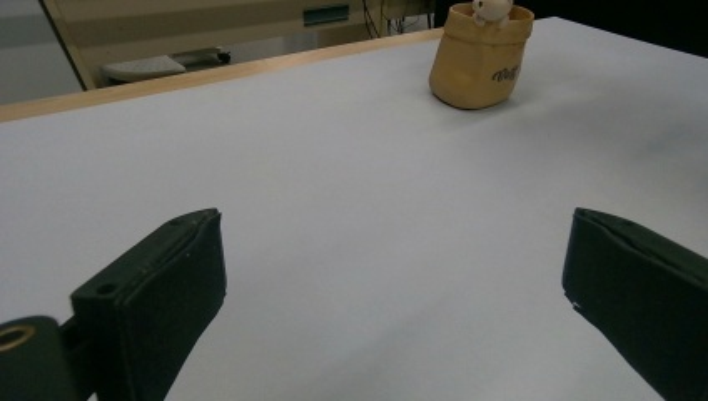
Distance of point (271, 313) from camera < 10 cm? no
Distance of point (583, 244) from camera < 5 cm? no
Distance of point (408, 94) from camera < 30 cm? no
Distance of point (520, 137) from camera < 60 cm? yes
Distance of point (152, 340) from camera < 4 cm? no
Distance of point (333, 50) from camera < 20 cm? no
